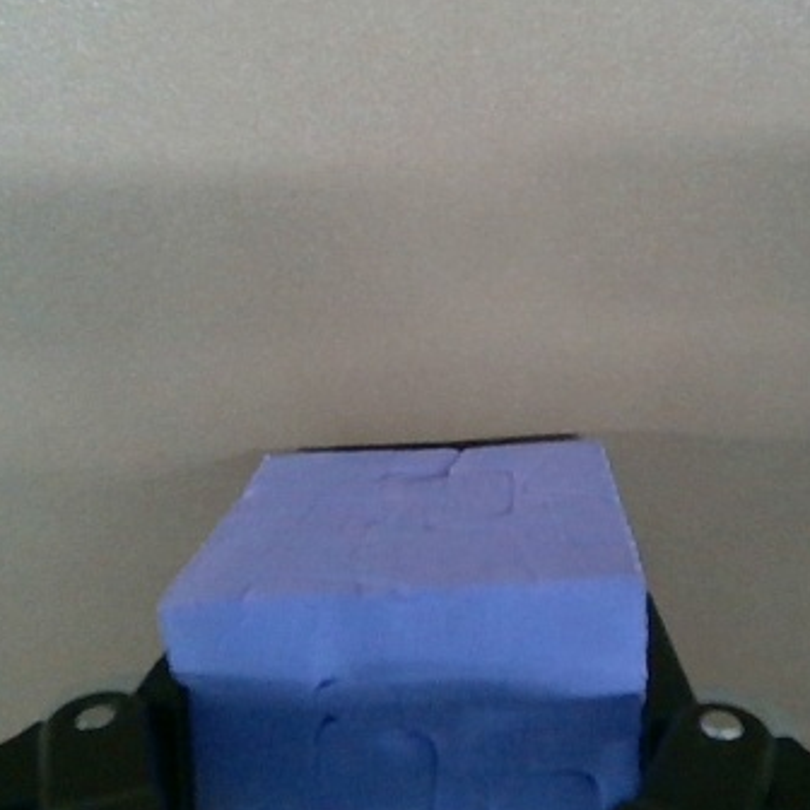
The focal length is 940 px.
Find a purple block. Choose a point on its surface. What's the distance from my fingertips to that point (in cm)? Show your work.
Where the fingertips would meet: at (433, 657), depth ≈ 16.4 cm
Purple block: at (406, 630), depth ≈ 11.3 cm
Ahead = object depth - fingertip depth = 11.3 - 16.4 = -5.1 cm
Right of the fingertips ≈ 0.0 cm
Down from the fingertips ≈ -2.3 cm
Distance = sqrt(ahead^2 + right^2 + down^2) = sqrt((-5.1)^2 + 0.0^2 + (-2.3)^2) = 5.6 cm
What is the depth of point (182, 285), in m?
0.169
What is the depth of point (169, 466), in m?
0.178
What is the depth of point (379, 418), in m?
0.176
